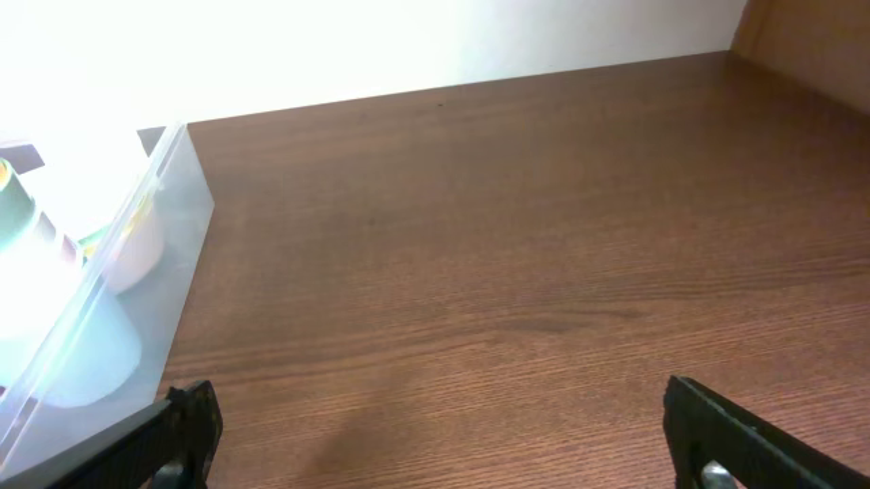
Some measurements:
Which way is the container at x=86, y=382 from the gripper, left or right? Left.
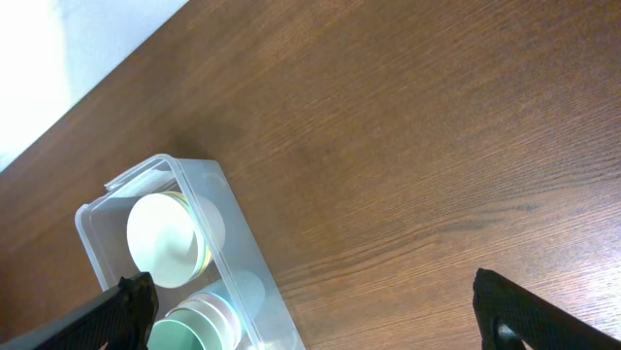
Which way is the container at x=190, y=176 from the gripper, left or right? Left.
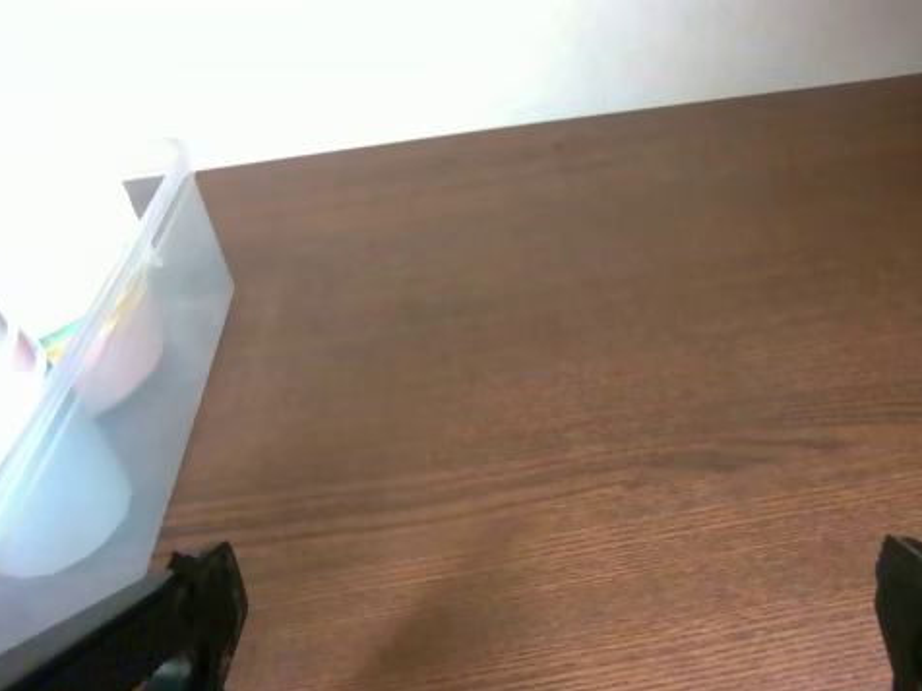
Which way is the container at x=49, y=544 from the gripper, left or right? Left.
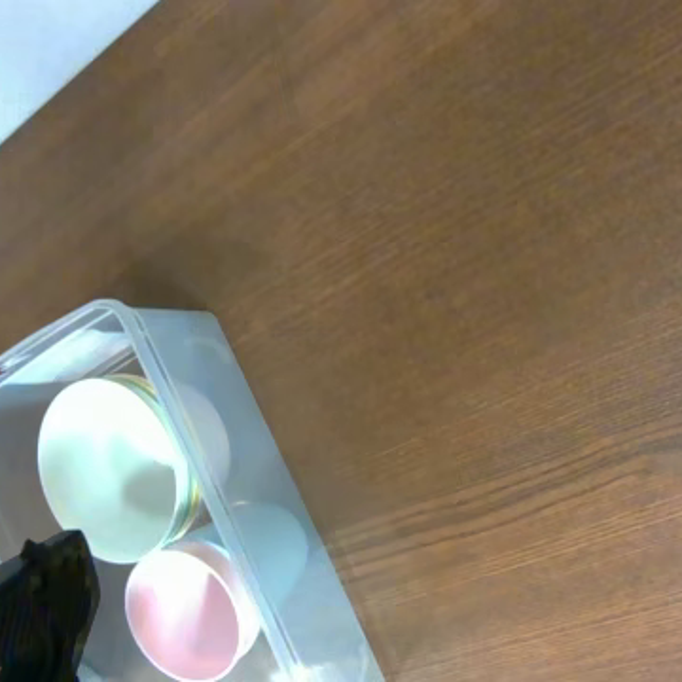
Which way is the container at x=161, y=347 from the gripper, left or right? Left.
